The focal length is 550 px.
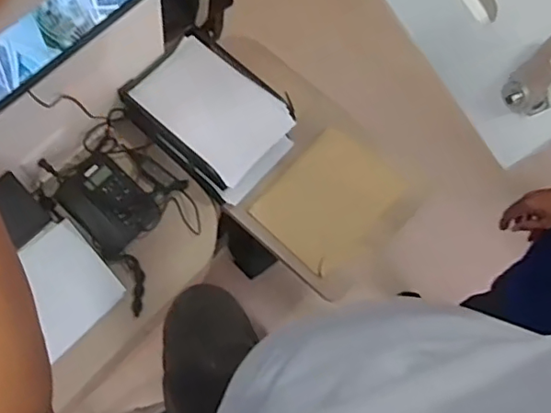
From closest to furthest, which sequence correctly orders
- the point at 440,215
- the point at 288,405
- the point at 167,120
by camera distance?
the point at 288,405
the point at 167,120
the point at 440,215

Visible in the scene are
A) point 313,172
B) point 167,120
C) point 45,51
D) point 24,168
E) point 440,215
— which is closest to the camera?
point 45,51

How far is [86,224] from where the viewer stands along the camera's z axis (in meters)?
1.135

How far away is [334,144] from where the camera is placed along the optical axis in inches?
55.10

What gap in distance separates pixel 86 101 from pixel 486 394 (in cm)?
106.7

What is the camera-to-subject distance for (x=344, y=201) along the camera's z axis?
139.7cm

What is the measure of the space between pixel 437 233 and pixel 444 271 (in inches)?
6.00

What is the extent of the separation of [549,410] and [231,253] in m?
1.591

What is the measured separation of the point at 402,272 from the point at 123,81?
4.297ft

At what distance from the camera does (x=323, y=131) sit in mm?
1386

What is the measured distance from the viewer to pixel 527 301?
4.160ft

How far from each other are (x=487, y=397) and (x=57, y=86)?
3.428 feet

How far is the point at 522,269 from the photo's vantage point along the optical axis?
1.255 metres

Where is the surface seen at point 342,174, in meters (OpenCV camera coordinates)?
(0.165, -0.080, 1.404)

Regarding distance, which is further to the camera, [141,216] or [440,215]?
[440,215]

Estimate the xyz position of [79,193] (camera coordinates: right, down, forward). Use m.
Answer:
(-0.422, -0.028, 1.144)

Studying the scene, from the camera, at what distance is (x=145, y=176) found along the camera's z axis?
1.211 meters

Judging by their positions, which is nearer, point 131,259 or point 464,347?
point 464,347

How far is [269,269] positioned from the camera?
1.882 meters

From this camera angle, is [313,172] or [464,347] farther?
[313,172]

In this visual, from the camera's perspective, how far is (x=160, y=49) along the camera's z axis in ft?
3.946

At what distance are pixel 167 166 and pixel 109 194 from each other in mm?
156

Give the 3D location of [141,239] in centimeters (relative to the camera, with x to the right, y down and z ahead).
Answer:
(-29.3, 7.2, 117.2)
